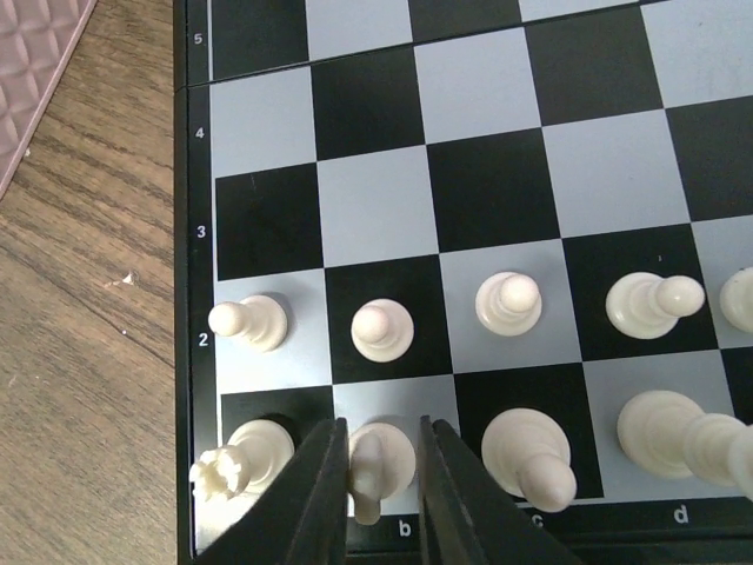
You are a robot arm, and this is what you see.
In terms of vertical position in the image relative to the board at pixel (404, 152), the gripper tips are further down.
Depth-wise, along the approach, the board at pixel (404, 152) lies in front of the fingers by 5.9 centimeters.
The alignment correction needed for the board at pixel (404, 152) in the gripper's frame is 0.6 centimeters to the right and 5.0 centimeters up.
